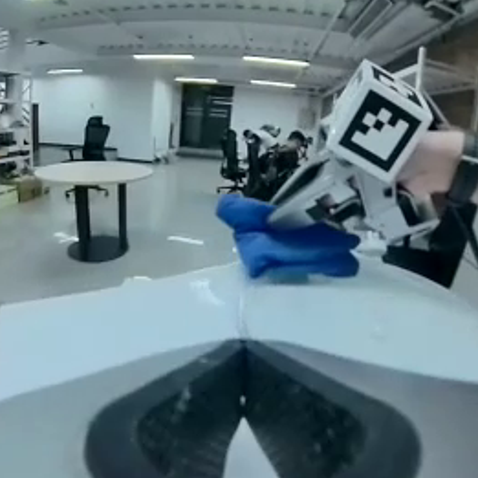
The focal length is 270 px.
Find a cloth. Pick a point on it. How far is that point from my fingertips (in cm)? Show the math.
Where the fingertips would meet: at (248, 331), depth ≈ 11.0 cm
Cloth: at (317, 249), depth ≈ 28.7 cm
Ahead = object depth - fingertip depth = 28.7 - 11.0 = 17.7 cm
Right of the fingertips ≈ 8.7 cm
Down from the fingertips ≈ -0.5 cm
Total distance = √(ahead² + right² + down²) = √(17.7² + 8.7² + (-0.5)²) = 19.7 cm
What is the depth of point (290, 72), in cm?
504.9
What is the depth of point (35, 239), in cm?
243.3
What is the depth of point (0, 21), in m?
2.854
